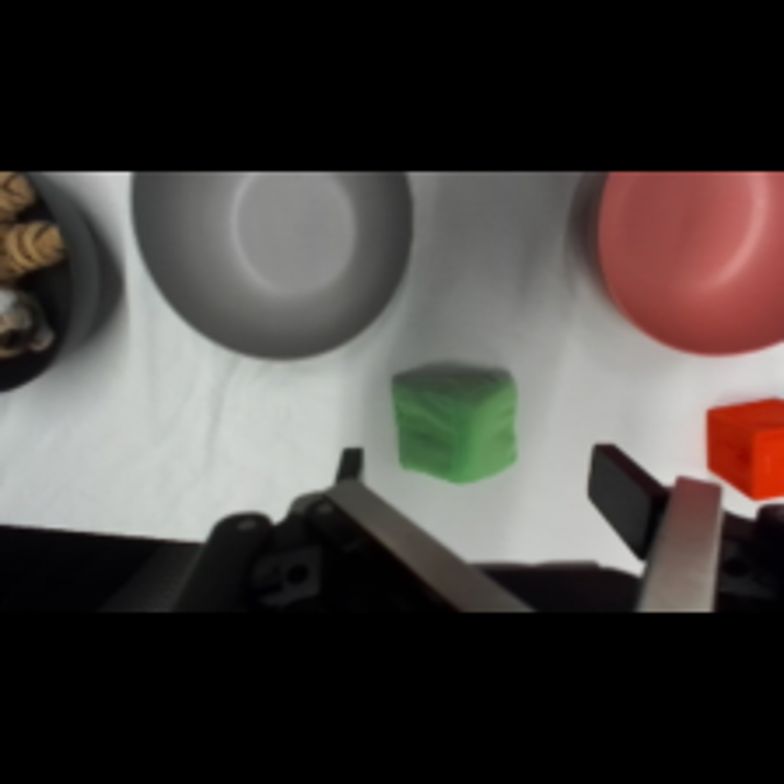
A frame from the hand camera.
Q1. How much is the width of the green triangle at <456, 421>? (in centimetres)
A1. 9.5 cm.

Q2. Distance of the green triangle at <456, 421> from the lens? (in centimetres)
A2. 31.6 cm.

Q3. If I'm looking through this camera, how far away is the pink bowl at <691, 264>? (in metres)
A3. 0.311 m.

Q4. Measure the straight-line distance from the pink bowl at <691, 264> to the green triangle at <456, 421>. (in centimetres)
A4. 20.7 cm.

